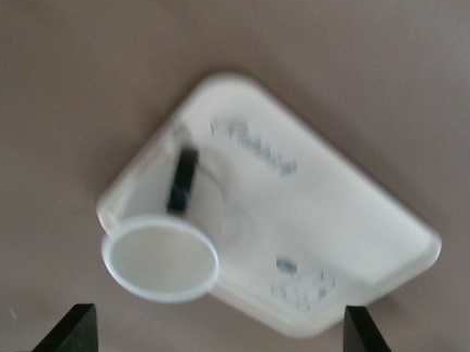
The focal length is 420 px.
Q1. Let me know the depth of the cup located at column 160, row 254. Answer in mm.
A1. 379

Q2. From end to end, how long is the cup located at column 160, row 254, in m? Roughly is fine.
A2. 0.12

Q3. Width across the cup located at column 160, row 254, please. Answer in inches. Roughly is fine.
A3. 3

